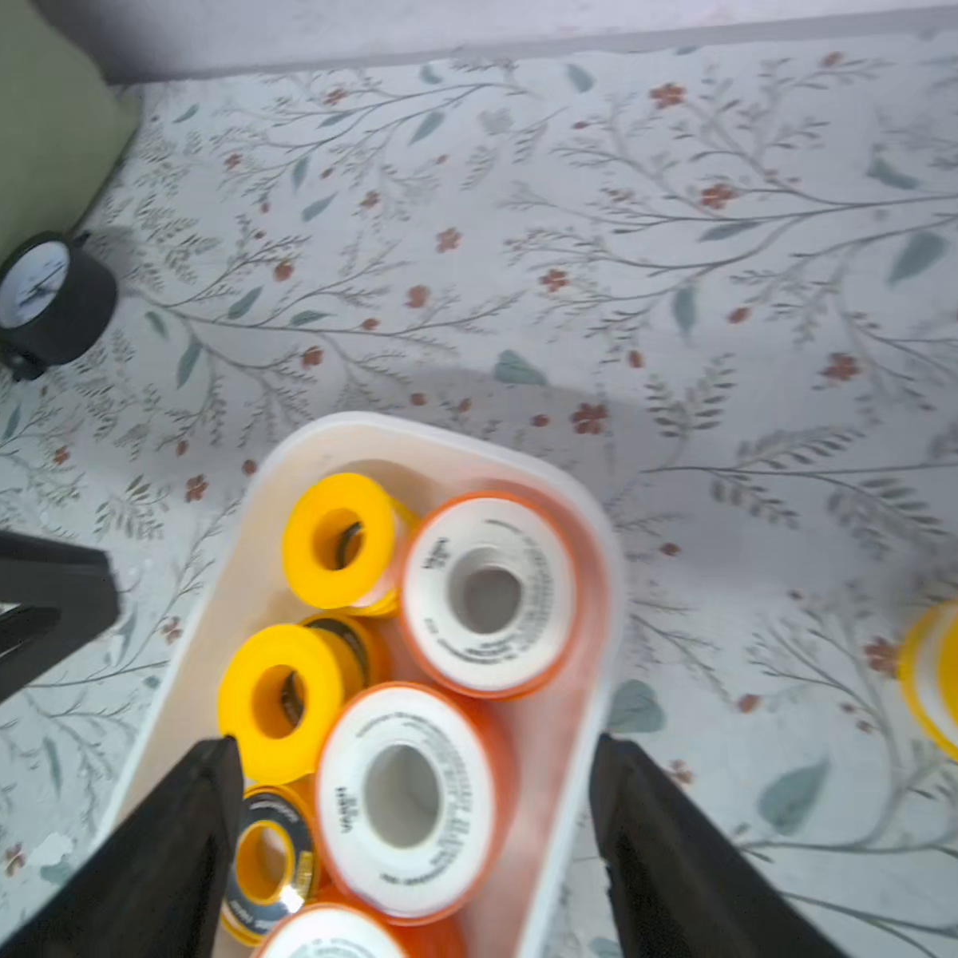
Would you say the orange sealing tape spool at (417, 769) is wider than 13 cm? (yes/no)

no

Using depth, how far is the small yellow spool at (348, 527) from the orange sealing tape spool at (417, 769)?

10.4 cm

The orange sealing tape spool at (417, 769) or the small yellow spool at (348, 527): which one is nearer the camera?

the orange sealing tape spool

